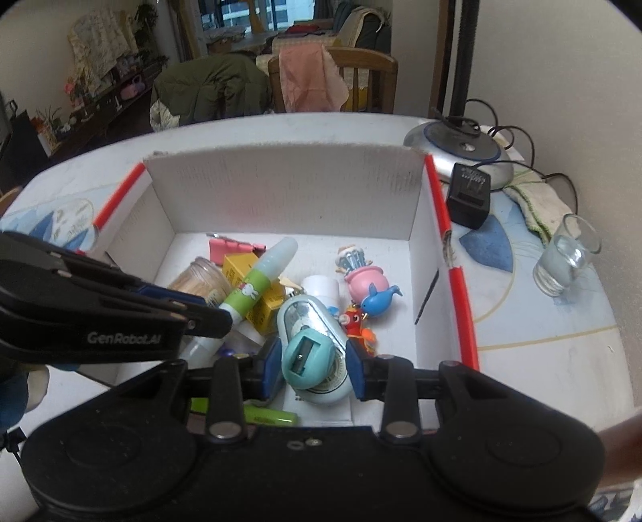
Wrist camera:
| the pink pig toy seen at [365, 279] compared to the pale blue correction tape dispenser seen at [309, 311], nearer | the pale blue correction tape dispenser |
| deeper object, the teal pencil sharpener seen at [307, 359] vs the black adapter seen at [470, 197] | the black adapter |
| pixel [181, 187] compared to the orange fish toy seen at [355, 321], nearer | the orange fish toy seen at [355, 321] |
| viewer distance to pixel [205, 29] | 325 centimetres |
| pixel [72, 398] camera depth | 21 centimetres |
| pixel [410, 269] vs pixel [231, 418] farther | pixel [410, 269] |
